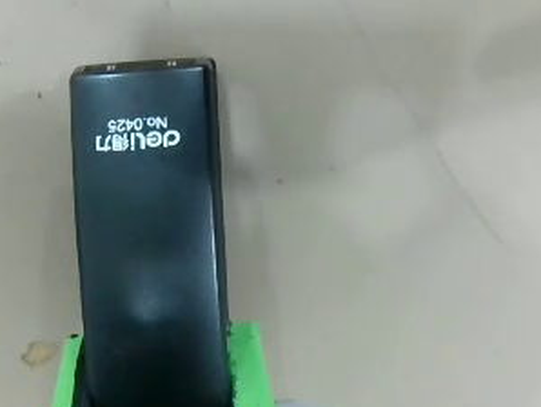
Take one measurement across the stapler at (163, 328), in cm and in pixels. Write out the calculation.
True span ≈ 2.9 cm
Edge pixels: (83, 333), (230, 324)
Span in the image = √((230 - 83)² + (333 - 324)²) = 147 px
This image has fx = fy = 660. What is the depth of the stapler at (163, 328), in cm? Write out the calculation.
Depth = focal length × true span / span in the image = 660 × 2.9 / 147 = 13.0 cm
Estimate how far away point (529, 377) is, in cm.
18.0
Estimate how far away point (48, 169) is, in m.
0.16
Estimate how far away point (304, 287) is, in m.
0.17
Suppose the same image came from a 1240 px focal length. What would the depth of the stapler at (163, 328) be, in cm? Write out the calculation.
Depth = focal length × true span / span in the image = 1240 × 2.9 / 147 = 24.5 cm
